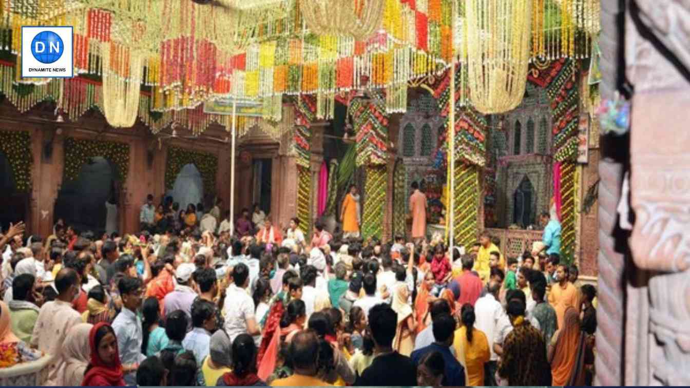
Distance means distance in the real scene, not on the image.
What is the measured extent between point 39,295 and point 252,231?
9550 mm

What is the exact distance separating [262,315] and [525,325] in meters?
2.02

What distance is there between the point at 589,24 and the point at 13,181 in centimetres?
1374

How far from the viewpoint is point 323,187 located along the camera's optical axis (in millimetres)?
16250

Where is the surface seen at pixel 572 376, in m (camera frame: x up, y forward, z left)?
(-1.11, 4.24, -1.39)

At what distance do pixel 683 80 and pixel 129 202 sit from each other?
617 inches

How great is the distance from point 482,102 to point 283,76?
5858mm

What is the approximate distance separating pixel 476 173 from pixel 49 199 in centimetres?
893

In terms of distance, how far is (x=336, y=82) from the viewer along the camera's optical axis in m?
12.7

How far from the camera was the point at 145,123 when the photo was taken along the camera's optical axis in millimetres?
15750

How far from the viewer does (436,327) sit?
3.74 metres

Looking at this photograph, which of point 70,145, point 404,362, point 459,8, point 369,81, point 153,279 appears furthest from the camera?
point 70,145

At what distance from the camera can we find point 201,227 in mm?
15328

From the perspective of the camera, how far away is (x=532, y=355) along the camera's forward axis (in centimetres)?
395

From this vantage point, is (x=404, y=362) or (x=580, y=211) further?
(x=580, y=211)

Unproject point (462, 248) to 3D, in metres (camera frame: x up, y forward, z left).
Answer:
(-0.92, 11.82, -1.99)

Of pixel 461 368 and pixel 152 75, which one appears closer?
pixel 461 368

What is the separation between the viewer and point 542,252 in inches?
414

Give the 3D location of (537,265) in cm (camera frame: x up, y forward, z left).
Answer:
(-97, 944, -262)

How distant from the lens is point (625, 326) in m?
1.59

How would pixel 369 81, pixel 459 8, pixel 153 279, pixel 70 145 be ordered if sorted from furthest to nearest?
pixel 70 145, pixel 369 81, pixel 459 8, pixel 153 279

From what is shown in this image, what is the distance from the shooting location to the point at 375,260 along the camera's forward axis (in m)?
6.56
